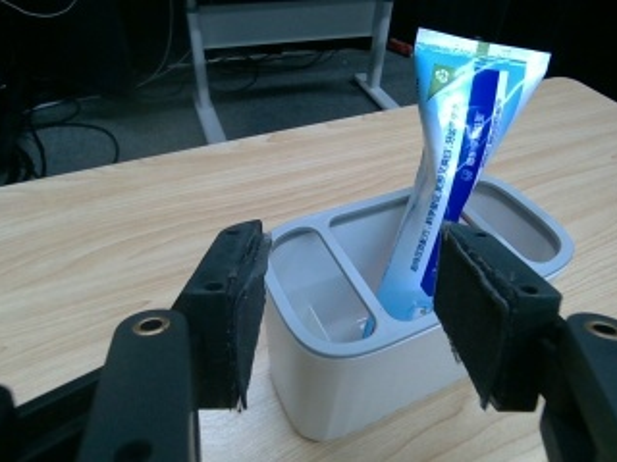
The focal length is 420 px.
Point to the tube, then give the depth in centimeters. 446,162, 18.4cm
I'd like to know which is nearer the camera: the spot at 164,129 or the spot at 168,218. the spot at 168,218
